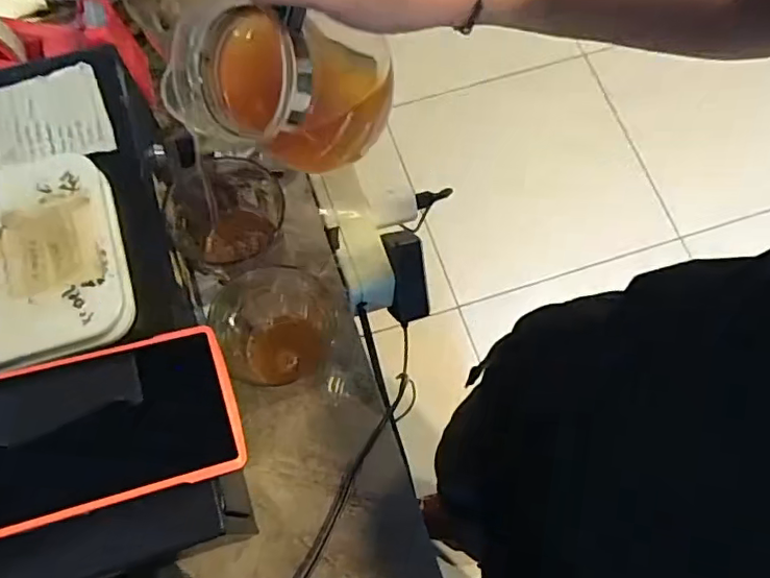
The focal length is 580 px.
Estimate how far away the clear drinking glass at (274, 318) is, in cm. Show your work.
Edges: (208, 318), (339, 318)
Real span ≈ 9.1 cm
Span in the image = 339 - 208 = 131 px
Depth = focal length × real span / span in the image = 580 × 9.1 / 131 = 40.3 cm
